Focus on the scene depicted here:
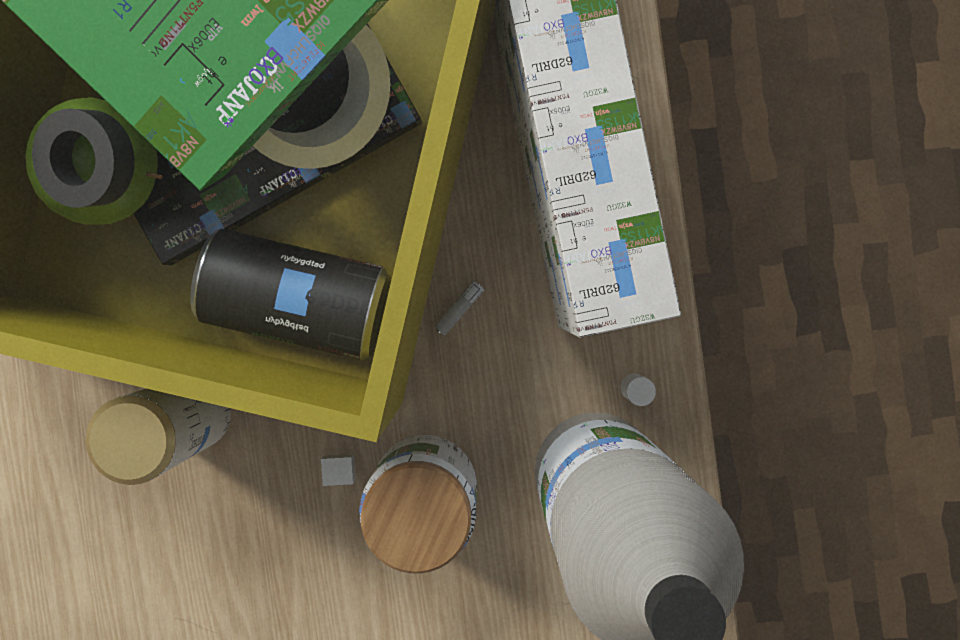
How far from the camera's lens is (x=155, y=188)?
65.8cm

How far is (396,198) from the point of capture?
2.229 ft

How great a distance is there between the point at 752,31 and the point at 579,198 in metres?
1.064

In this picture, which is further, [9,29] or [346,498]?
[346,498]

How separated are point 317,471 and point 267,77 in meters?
0.296

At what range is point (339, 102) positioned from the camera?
656 millimetres

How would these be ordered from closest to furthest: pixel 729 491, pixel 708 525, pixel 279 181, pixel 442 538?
1. pixel 708 525
2. pixel 442 538
3. pixel 279 181
4. pixel 729 491

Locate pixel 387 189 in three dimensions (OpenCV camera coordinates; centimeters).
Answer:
(-6.6, -9.4, 67.9)

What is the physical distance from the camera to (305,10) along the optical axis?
0.508 metres

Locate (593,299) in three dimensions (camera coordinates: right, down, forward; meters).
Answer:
(0.064, -0.012, 0.531)

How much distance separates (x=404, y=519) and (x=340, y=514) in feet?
0.398

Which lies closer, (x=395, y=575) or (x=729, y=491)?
(x=395, y=575)

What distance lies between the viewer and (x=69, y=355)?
51.6cm

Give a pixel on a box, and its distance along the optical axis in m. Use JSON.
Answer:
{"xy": [586, 163], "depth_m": 0.528}

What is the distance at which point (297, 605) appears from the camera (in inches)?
27.26

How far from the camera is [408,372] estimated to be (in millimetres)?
673

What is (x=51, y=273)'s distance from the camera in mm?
681

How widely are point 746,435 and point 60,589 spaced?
106.7 cm
